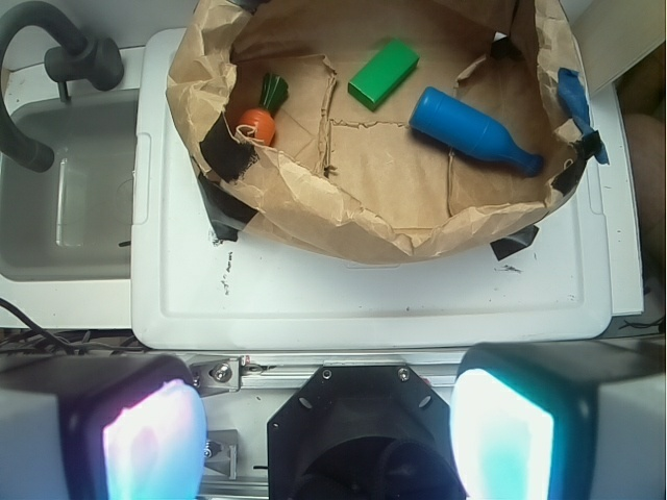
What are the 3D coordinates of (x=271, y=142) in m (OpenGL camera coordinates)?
(-0.039, 0.097, -0.293)

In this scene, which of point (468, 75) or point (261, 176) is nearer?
point (261, 176)

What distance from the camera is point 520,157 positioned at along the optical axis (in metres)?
0.265

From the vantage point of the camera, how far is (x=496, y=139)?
10.20 inches

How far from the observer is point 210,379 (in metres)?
0.282

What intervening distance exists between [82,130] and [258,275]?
22.8cm

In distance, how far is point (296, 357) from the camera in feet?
0.925

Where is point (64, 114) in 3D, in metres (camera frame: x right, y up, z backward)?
(-0.252, 0.141, -0.321)

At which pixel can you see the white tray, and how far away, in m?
(376, 307), 0.281 m

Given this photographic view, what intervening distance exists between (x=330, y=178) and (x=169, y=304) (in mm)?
174

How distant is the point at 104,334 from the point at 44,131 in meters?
0.213

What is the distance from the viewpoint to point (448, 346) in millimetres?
276

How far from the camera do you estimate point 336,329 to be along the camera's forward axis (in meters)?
0.281

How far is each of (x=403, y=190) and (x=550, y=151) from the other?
4.56 inches

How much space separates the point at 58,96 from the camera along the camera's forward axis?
323 mm

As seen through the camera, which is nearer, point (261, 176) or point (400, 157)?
point (261, 176)

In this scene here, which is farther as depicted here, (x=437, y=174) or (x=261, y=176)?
(x=437, y=174)

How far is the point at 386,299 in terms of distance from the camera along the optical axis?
0.281 m
